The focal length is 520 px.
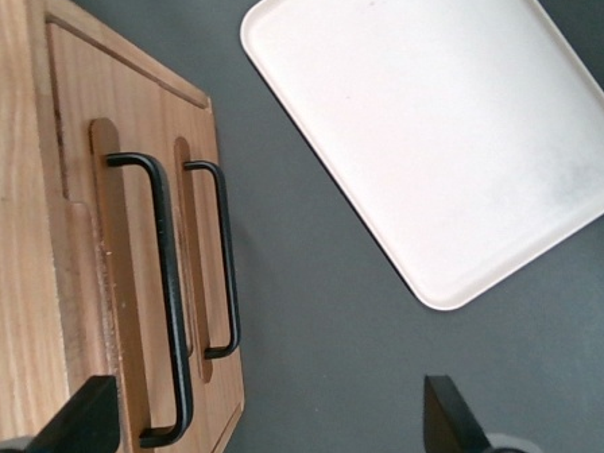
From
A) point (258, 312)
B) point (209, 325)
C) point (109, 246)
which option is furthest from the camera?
point (258, 312)

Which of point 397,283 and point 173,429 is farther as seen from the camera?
point 397,283

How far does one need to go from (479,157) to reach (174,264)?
1.187 ft

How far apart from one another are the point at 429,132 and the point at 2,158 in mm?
410

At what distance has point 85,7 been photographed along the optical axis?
1.834 feet

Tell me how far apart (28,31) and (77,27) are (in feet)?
0.154

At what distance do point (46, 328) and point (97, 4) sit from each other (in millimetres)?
446

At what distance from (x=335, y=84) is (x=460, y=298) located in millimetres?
259

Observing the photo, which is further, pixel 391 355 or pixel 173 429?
pixel 391 355

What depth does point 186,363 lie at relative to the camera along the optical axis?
0.297 m

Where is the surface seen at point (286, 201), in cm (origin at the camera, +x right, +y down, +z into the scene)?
(-1.7, -2.7, 55.7)

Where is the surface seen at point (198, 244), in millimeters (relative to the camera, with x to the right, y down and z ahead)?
(-89, 15, 449)

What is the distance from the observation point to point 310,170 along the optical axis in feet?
1.808

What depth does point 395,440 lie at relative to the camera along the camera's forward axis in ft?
1.862

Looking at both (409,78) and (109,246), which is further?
(409,78)

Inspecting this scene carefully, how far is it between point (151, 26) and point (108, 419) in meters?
0.510

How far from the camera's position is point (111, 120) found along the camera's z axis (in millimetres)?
306

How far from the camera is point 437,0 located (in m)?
0.525

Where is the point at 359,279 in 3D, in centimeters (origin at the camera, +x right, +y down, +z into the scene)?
(6.1, 5.6, 55.6)

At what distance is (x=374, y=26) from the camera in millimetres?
533

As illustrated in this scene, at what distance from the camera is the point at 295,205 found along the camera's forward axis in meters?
0.556

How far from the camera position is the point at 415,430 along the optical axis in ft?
1.851

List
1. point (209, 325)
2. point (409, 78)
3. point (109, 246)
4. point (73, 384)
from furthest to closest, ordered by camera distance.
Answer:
point (409, 78)
point (209, 325)
point (109, 246)
point (73, 384)
